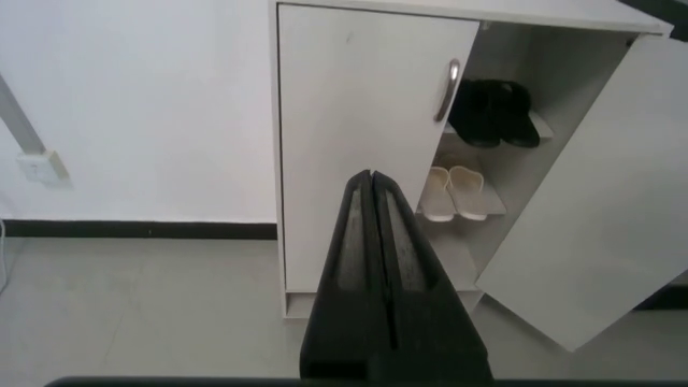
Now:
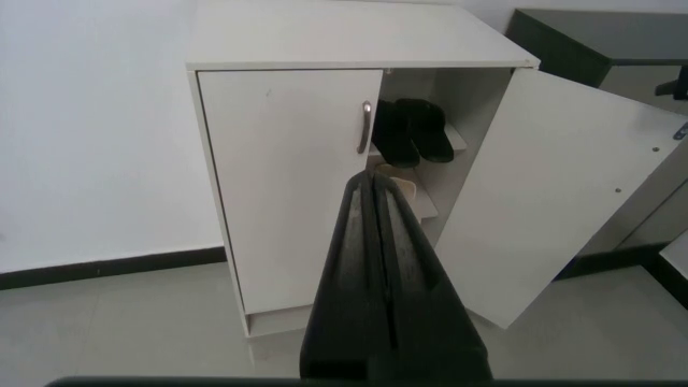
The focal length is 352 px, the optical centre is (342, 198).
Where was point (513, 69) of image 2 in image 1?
[633, 38]
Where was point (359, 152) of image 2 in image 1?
[436, 120]
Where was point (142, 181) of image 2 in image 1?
[201, 144]
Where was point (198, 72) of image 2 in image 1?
[279, 5]
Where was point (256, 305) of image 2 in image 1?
[297, 285]
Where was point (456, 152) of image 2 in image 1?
[542, 139]
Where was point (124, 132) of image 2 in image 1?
[190, 91]
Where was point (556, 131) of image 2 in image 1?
[681, 116]
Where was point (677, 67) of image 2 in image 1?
out of view
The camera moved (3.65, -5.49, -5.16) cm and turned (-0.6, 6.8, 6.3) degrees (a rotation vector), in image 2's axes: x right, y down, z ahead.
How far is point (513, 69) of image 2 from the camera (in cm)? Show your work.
In image 1: (633, 38)
Lens distortion: small
Corrected for the turn = (633, 38) rotated by (0.6, -6.8, -6.3) degrees = (553, 20)
Disparity in y = 20 - 69 = -49 px
Pixels from centre = 20 - 198 = -178 px
Depth = (focal length * move down - pixels from centre * move ahead) / disparity = (352 * (-5.49) - (-178) * (-5.16)) / (-49) = (-1932.48 - 918.48) / (-49) = -2850.96 / (-49) = 58.2 cm
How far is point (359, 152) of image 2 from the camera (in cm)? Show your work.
In image 1: (436, 120)
Lens distortion: small
Corrected for the turn = (436, 120) rotated by (0.6, -6.8, -6.3) degrees = (384, 111)
Disparity in y = 111 - 152 = -41 px
Pixels from centre = 111 - 198 = -87 px
Depth = (focal length * move down - pixels from centre * move ahead) / disparity = (352 * (-5.49) - (-87) * (-5.16)) / (-41) = (-1932.48 - 448.92) / (-41) = -2381.4 / (-41) = 58.1 cm
